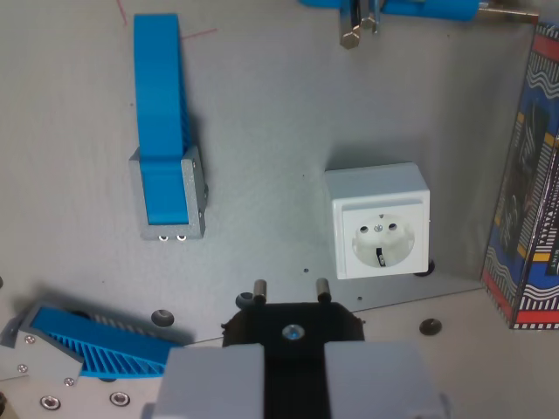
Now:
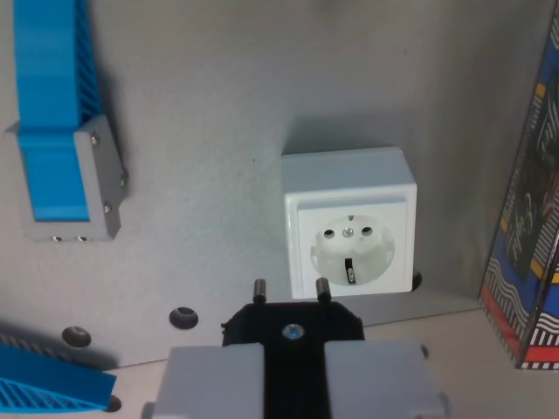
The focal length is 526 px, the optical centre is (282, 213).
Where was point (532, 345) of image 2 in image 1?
[521, 310]
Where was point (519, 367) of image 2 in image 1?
[512, 328]
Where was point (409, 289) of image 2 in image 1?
[426, 270]
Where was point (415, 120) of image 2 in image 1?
[426, 141]
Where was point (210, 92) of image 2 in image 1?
[272, 125]
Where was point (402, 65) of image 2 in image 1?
[415, 101]
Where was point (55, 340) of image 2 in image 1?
[146, 321]
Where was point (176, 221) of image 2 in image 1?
[243, 223]
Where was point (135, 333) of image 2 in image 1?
[208, 313]
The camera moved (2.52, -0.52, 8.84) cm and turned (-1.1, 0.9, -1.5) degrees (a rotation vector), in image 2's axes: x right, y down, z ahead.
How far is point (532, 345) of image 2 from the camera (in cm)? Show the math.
In image 1: (521, 310)
Lens distortion: small
With the camera's turn undone = (521, 310) rotated by (1.1, -0.9, 1.5) degrees = (508, 305)
Shift in y = 305 − 345 = -40 px
Pixels from centre = 305 − 213 = 92 px
Depth = (focal length × move down − pixels from centre × move ahead) ÷ shift = (526 × (-0.52) − 92 × 8.84) ÷ (-40) = (-273.52 − 813.28) ÷ (-40) = -1086.8 ÷ (-40) = 27.2 cm
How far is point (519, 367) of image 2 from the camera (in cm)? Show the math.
In image 1: (512, 328)
Lens distortion: small
With the camera's turn undone = (512, 328) rotated by (1.1, -0.9, 1.5) degrees = (498, 323)
Shift in y = 323 − 367 = -44 px
Pixels from centre = 323 − 213 = 110 px
Depth = (focal length × move down − pixels from centre × move ahead) ÷ shift = (526 × (-0.52) − 110 × 8.84) ÷ (-44) = (-273.52 − 972.4) ÷ (-44) = -1245.92 ÷ (-44) = 28.3 cm
